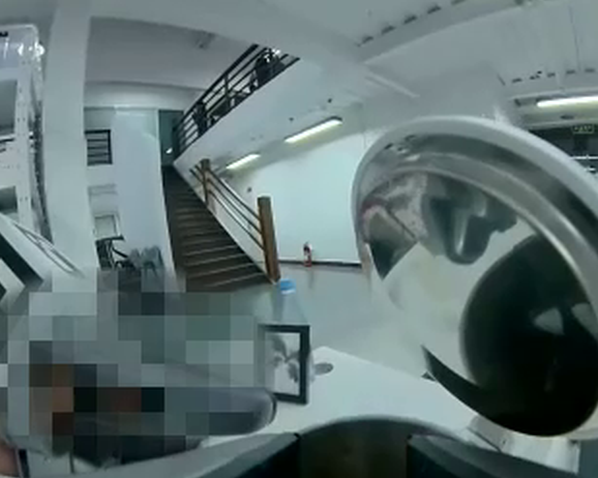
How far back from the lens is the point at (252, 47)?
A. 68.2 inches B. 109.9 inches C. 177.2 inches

C. 177.2 inches

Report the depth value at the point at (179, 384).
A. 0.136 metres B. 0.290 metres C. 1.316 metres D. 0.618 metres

A. 0.136 metres

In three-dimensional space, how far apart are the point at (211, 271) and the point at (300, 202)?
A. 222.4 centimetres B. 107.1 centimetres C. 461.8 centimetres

A. 222.4 centimetres

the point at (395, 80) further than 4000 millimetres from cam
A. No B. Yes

A. No

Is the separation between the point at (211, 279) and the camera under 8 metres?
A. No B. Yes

B. Yes

